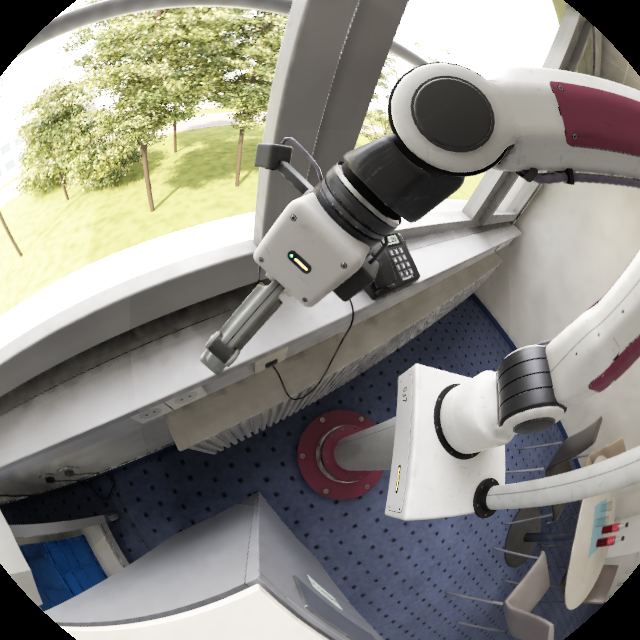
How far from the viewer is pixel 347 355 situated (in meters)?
0.751

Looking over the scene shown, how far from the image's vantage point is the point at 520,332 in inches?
70.73

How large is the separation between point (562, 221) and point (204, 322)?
2412 millimetres

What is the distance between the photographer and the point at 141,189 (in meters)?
7.158

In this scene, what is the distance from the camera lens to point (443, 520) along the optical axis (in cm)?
96.0

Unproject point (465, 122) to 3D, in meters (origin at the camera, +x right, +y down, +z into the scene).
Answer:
(0.070, -0.095, 0.074)

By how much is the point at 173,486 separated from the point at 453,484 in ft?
3.867

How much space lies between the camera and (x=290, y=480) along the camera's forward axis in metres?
0.993

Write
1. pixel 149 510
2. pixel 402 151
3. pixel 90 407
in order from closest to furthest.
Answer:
1. pixel 402 151
2. pixel 90 407
3. pixel 149 510

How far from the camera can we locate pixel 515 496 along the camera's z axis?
0.240 metres

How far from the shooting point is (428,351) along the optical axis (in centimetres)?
163.7

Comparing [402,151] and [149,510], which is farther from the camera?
[149,510]

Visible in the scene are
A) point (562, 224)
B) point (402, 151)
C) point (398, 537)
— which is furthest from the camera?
point (562, 224)

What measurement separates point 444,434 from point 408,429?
72 millimetres

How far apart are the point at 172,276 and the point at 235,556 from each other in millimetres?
424

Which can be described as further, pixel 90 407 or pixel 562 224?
pixel 562 224

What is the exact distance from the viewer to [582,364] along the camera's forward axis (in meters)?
0.163

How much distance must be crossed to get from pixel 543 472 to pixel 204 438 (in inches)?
104.41

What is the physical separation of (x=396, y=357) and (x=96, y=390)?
155.3 centimetres

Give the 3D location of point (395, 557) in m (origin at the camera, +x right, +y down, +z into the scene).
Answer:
(0.406, 1.278, 0.809)

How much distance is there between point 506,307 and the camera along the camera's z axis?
1.866 meters

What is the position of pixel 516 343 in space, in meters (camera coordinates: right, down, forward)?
(1.967, 0.235, 1.862)

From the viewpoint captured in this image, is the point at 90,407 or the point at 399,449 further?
the point at 399,449
